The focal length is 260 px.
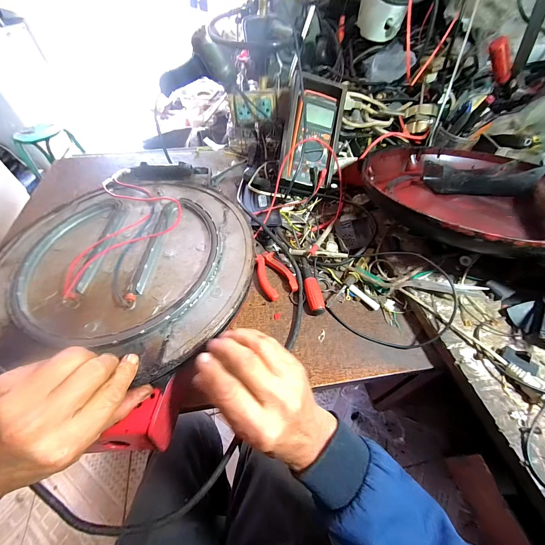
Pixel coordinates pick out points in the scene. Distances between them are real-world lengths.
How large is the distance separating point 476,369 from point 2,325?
545mm

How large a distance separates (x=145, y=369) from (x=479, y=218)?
0.504 meters

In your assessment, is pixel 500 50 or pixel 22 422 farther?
pixel 500 50

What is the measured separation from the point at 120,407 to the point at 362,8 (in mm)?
1032

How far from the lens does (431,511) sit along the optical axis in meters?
0.258

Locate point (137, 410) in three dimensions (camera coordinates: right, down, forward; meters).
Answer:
(-0.128, 0.130, 0.245)

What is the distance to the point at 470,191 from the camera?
1.418 ft

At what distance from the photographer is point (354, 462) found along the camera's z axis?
25.0 centimetres

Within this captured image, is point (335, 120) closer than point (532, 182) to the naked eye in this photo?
No

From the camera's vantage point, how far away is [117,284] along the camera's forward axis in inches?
12.35

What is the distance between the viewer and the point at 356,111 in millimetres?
605

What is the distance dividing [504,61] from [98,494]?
163.2cm

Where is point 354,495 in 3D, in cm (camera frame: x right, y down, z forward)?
(7.5, 20.1, 23.4)

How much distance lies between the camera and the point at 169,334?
27.4 cm

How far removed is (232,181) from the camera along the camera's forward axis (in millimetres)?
589

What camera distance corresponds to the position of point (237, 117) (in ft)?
1.845

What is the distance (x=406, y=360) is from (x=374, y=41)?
0.839m

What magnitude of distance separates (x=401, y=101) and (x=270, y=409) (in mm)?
743

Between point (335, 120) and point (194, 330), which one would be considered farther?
point (335, 120)

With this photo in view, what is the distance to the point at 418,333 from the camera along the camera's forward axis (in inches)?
14.50

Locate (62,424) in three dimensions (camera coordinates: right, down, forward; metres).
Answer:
(-0.147, 0.106, 0.181)

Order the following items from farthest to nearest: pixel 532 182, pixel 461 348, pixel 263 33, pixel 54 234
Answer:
pixel 263 33, pixel 532 182, pixel 54 234, pixel 461 348

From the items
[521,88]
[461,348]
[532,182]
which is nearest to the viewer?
[461,348]
